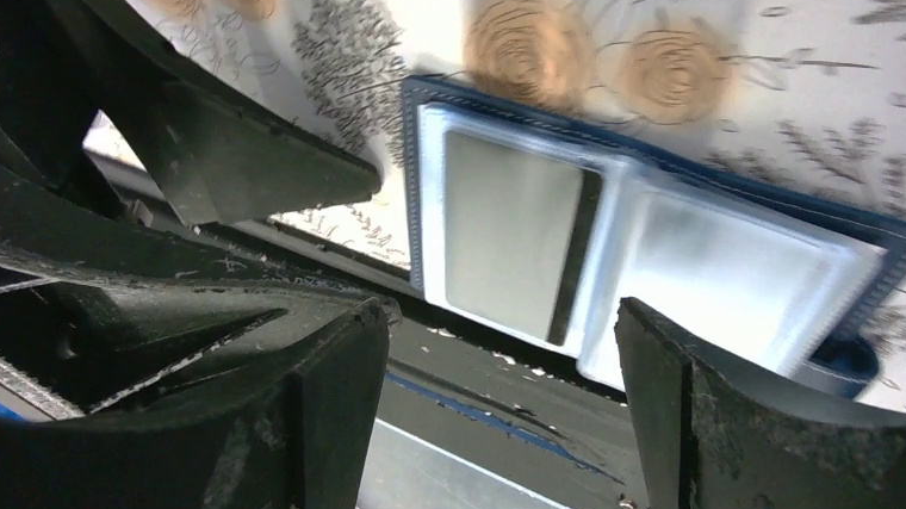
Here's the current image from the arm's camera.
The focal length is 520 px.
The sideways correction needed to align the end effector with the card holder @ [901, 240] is 11 centimetres right.
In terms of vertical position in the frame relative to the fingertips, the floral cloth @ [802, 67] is further up.
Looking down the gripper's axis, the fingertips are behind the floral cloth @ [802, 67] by 3 centimetres.
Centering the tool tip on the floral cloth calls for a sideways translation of 7 centimetres right.
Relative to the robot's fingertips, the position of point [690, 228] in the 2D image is higher.
